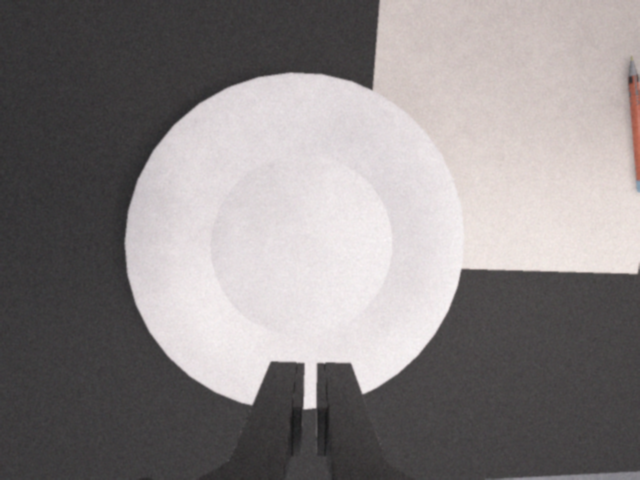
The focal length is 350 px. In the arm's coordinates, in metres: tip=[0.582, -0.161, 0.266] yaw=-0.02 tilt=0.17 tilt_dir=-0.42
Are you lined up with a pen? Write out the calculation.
Pen: at (635, 116)
Going straight down, the gripper lands at: (278, 263)
Gap right in the image ≈ 0.314 m
Gap up in the image ≈ 0.133 m
Image right, in the arm's axes = (cos(yaw), sin(yaw)) = (cos(-0.02), sin(-0.02)) = (1.000, -0.020)
Image up, in the arm's axes = (-sin(yaw), cos(yaw)) = (0.020, 1.000)
Move = gap right · image right + gap up · image up = 0.314 · (1.000, -0.020) + 0.133 · (0.020, 1.000) = (0.317, 0.127) m
New position = tip + move = (0.582, -0.161) + (0.317, 0.127) = (0.899, -0.034) m
Distance to move = √(0.317² + 0.127²) = 0.341 m
Lined up (within 0.02 m)? 0.341 ≥ 0.02, so no
